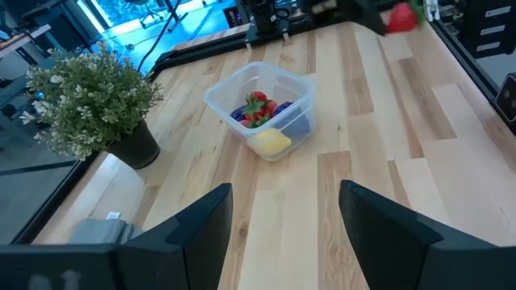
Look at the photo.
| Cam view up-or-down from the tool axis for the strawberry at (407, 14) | Up |
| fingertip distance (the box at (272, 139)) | 0.26 m |
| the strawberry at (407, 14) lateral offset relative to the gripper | Right: 0.15 m |
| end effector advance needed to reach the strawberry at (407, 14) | 0.22 m |
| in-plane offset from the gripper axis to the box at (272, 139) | Right: 0.01 m, then down: 0.06 m |
